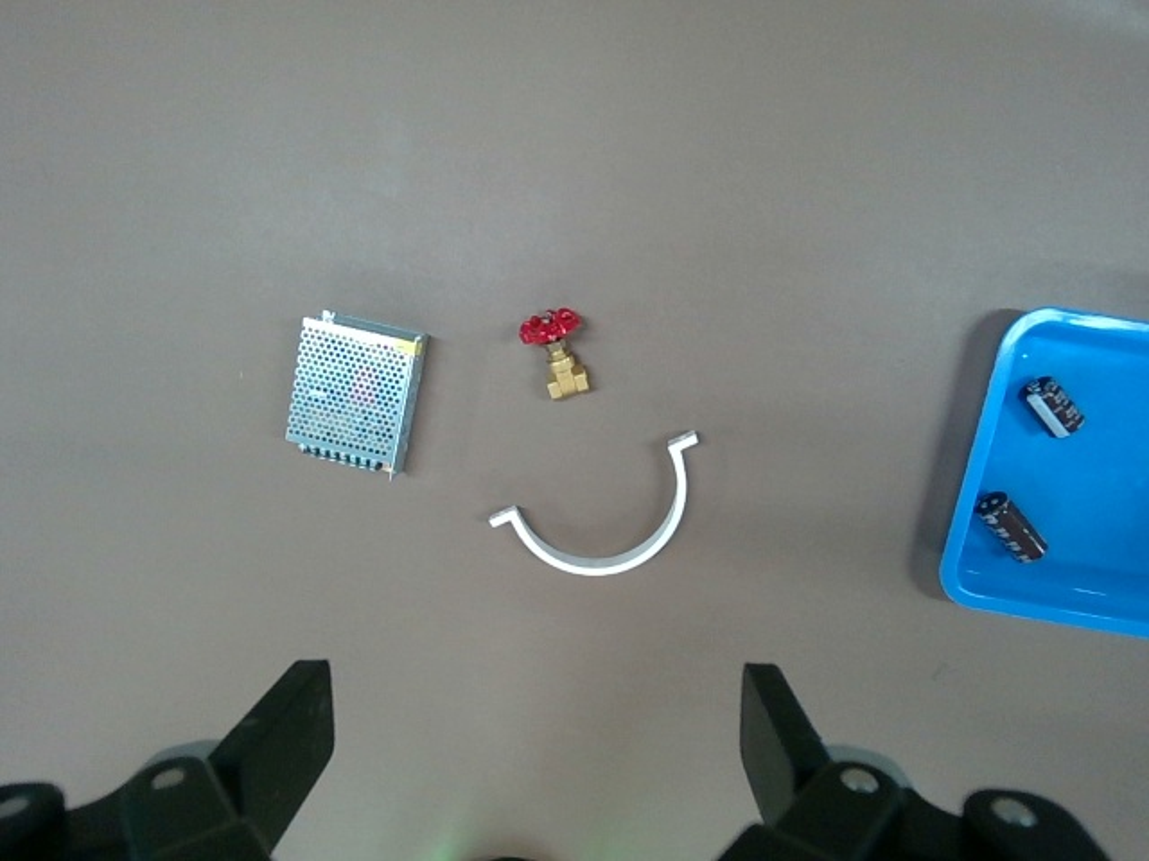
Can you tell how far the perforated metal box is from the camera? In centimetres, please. about 59.6cm
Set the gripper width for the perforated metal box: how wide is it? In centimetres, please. about 10.5cm
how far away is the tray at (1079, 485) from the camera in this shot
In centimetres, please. about 60.9cm
